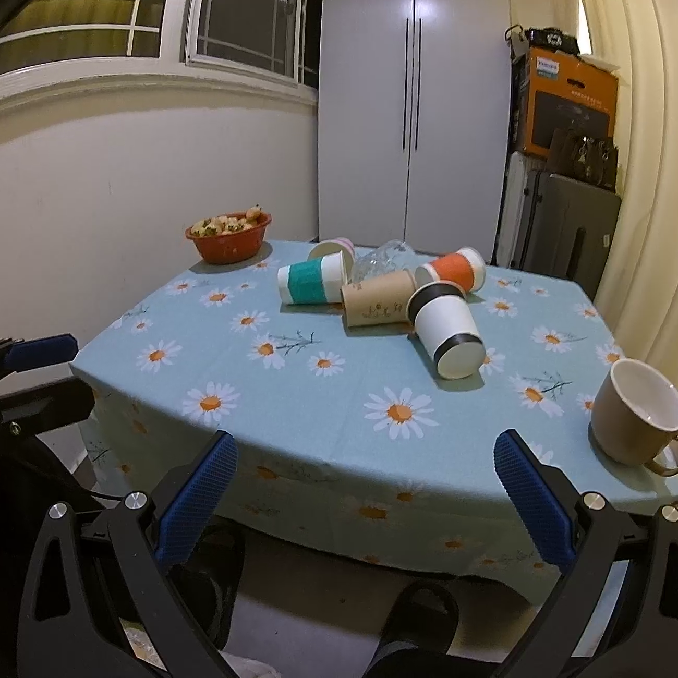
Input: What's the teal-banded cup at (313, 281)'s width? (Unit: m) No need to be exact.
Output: 0.06
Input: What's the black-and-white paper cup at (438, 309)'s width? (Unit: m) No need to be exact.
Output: 0.06
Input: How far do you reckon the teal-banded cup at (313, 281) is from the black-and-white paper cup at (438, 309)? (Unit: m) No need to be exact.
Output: 0.17
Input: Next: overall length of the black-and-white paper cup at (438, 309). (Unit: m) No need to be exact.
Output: 0.11
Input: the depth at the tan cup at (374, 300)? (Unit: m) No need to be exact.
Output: 0.37
